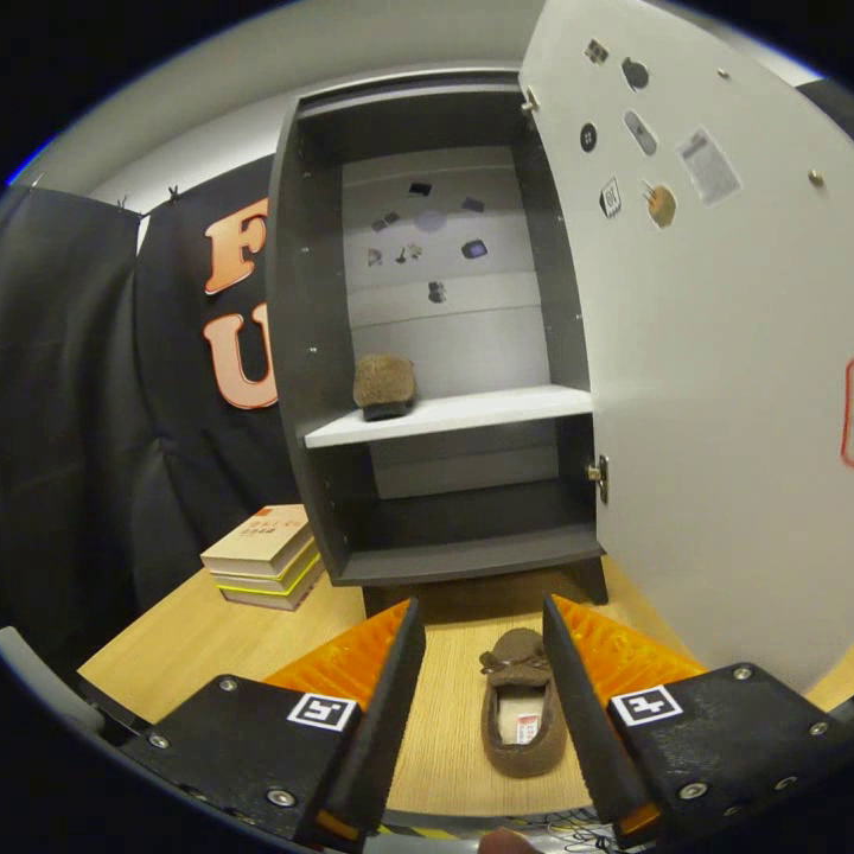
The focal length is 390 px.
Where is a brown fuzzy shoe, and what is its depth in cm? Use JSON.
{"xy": [384, 371], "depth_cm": 43.0}
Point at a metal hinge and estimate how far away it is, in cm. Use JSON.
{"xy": [594, 466], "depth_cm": 42.7}
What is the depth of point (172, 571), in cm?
79.6
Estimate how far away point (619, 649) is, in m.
0.095
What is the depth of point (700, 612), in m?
0.227
